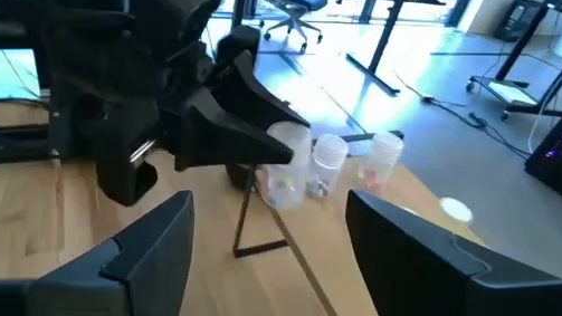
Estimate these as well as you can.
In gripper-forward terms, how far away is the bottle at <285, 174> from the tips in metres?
0.146 m forward.

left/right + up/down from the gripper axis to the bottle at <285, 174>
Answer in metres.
The gripper should go 0.021 m right and 0.061 m down.

